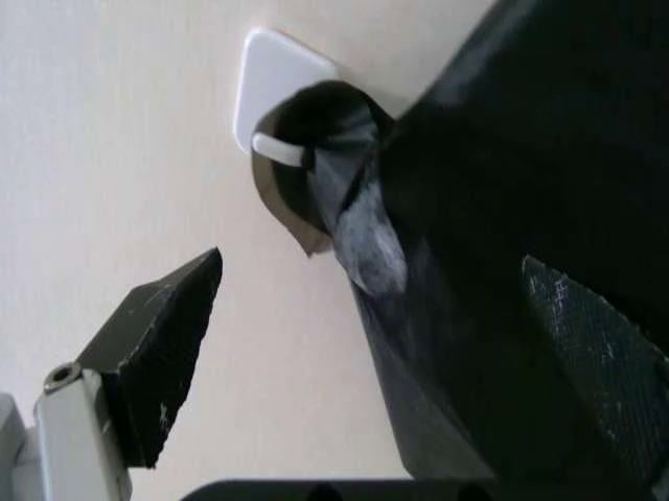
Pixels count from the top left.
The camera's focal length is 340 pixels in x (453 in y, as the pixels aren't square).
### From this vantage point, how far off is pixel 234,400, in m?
0.274 m

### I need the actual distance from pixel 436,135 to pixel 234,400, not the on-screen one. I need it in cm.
22.1 cm

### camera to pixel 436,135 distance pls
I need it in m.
0.140 m

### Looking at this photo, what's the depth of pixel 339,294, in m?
0.204 m

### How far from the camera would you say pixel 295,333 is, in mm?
226 mm

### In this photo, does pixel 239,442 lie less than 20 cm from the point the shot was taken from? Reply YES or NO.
NO

